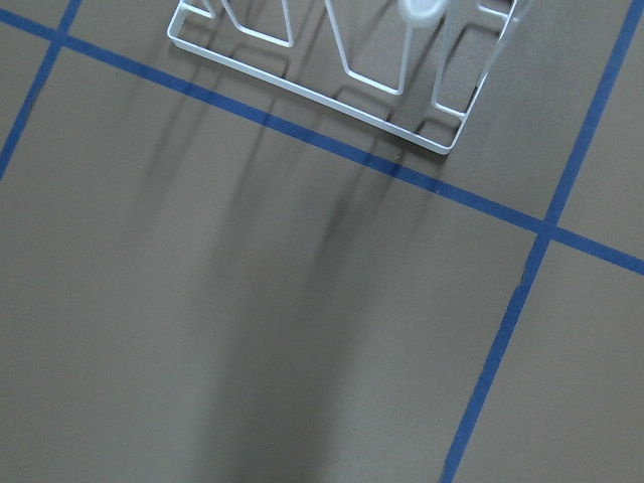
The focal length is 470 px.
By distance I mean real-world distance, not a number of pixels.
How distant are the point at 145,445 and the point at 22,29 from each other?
338mm

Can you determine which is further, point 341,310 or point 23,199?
point 23,199

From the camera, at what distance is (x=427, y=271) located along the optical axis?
334 millimetres

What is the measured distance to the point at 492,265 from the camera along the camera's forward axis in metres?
0.330

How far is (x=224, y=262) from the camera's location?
34.5 centimetres

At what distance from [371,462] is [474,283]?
146 mm

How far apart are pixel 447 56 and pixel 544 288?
7.11 inches

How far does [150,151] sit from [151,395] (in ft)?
0.601

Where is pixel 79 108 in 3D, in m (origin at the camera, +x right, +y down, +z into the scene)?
(-0.189, -0.102, 0.361)

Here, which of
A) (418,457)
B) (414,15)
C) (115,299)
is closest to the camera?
(414,15)

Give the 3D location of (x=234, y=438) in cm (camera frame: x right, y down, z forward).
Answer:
(-6.4, 14.4, 33.7)

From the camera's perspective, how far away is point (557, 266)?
327 millimetres

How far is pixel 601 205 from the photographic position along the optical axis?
0.327 m

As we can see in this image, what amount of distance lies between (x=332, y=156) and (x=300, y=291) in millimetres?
102

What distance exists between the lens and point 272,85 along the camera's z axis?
0.350m

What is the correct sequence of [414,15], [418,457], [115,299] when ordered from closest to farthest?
[414,15], [418,457], [115,299]

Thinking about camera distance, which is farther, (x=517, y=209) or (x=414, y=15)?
(x=517, y=209)

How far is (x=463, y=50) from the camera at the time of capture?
0.339m

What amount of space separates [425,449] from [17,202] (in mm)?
357

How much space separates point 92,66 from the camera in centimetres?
36.2

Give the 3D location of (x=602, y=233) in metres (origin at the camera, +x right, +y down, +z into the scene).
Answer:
(0.196, -0.004, 0.326)

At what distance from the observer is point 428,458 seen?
32.6cm

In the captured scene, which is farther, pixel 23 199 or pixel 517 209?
pixel 23 199
